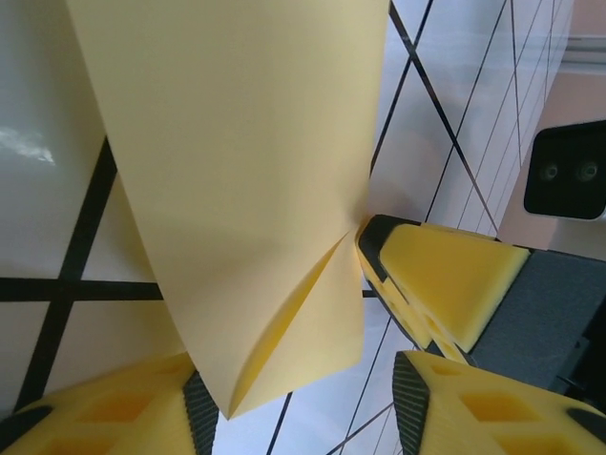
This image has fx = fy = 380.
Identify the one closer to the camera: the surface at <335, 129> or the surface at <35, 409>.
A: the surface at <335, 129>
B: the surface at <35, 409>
B
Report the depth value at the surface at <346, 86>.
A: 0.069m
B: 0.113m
B
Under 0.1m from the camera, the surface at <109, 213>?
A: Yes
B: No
A
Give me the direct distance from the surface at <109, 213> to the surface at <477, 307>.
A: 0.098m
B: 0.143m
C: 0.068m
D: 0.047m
A
